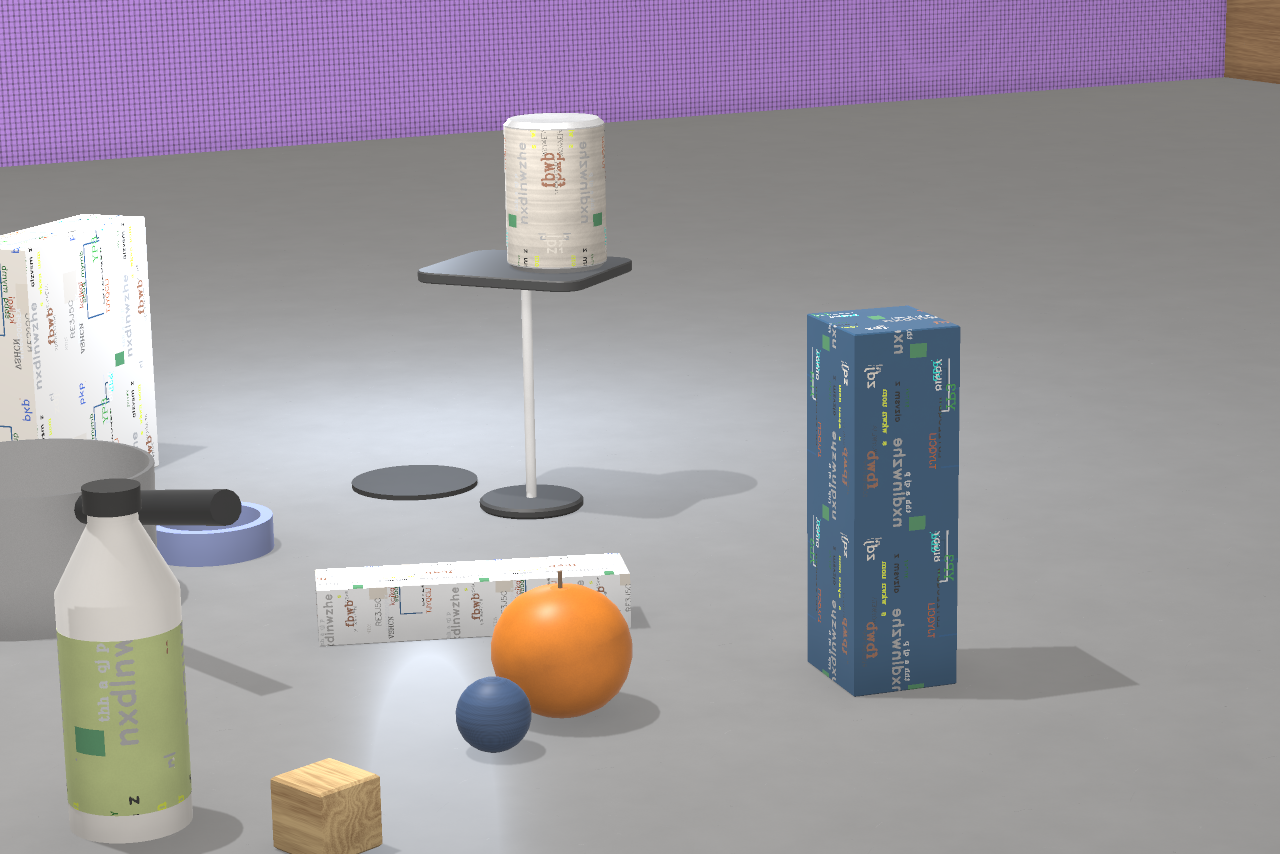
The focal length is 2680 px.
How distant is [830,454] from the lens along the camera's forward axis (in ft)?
5.25

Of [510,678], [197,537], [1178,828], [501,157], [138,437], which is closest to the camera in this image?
[1178,828]

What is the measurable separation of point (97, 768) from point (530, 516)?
66.4cm

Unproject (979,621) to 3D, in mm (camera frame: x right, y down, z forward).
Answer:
(220, 126, 1742)

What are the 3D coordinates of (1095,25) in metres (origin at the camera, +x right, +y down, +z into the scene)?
(0.835, -0.736, 4.924)

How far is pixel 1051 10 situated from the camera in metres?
4.87

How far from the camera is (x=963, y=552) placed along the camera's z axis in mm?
1902

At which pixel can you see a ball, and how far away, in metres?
(493, 714), 1.491 metres

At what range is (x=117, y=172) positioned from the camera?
398.5 cm

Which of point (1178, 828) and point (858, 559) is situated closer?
point (1178, 828)

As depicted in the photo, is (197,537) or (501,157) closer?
(197,537)

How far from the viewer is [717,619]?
1755 millimetres

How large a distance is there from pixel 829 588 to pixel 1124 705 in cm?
18.8

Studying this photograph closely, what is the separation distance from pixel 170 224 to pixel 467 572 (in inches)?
72.57

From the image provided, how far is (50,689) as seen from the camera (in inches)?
64.41

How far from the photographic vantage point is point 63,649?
1379 millimetres

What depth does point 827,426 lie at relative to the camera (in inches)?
62.96

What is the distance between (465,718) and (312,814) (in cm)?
16.5
